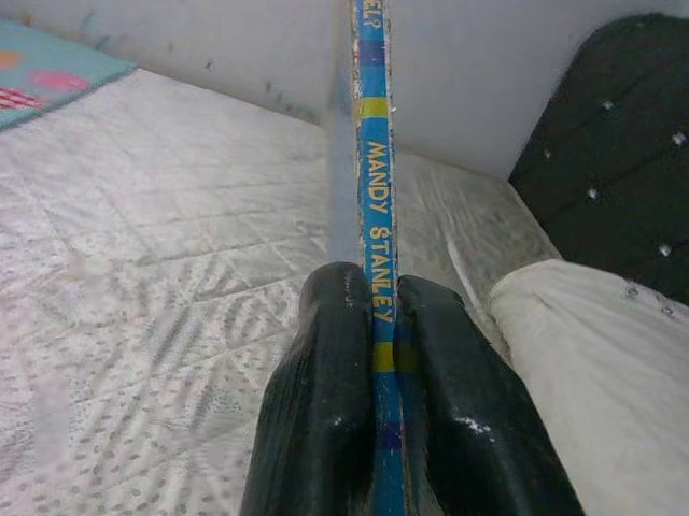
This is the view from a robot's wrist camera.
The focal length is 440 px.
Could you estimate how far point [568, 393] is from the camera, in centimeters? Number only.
55.3
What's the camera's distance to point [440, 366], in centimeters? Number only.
6.5
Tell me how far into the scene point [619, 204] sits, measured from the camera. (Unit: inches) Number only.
38.9
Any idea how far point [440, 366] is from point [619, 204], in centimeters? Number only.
110.9
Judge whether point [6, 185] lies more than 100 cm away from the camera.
No
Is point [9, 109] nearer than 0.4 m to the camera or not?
No
